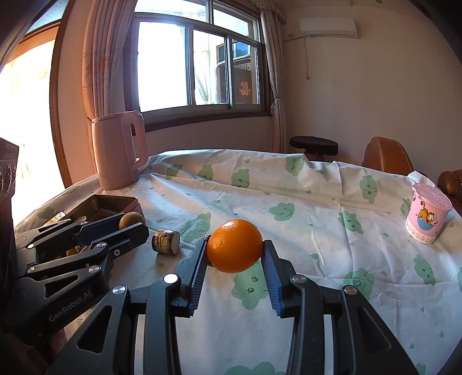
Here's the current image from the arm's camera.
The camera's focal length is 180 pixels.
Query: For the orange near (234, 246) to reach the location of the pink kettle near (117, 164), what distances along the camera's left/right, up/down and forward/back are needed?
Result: 322 mm to the left; 124 mm up; 306 mm forward.
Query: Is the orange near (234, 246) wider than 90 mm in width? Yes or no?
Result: No.
